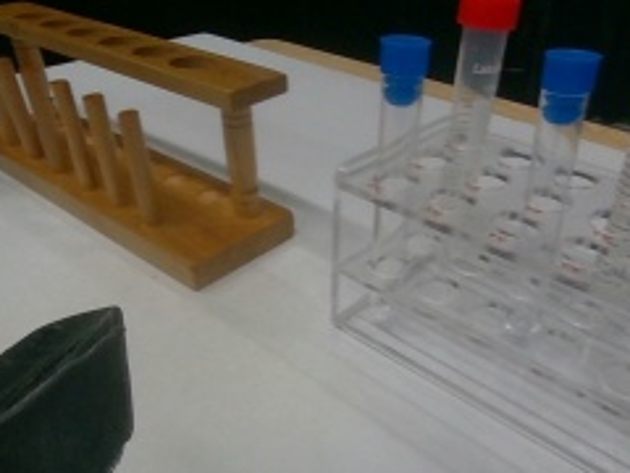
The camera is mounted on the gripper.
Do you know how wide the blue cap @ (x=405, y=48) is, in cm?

Approx. 1.4cm.

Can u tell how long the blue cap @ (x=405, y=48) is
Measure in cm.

Approx. 2.1cm.

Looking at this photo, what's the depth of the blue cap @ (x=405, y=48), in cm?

Approx. 17.8cm.

